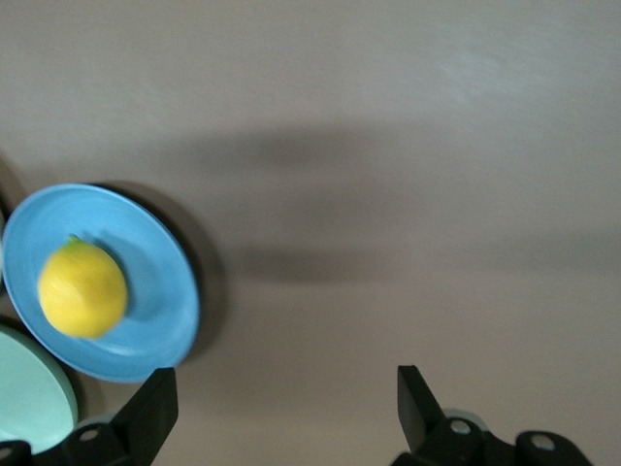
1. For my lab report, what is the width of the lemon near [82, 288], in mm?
The width of the lemon near [82, 288] is 78 mm.
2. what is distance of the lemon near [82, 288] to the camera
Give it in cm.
Seen from the camera, the lemon near [82, 288] lies at a depth of 31.0 cm.
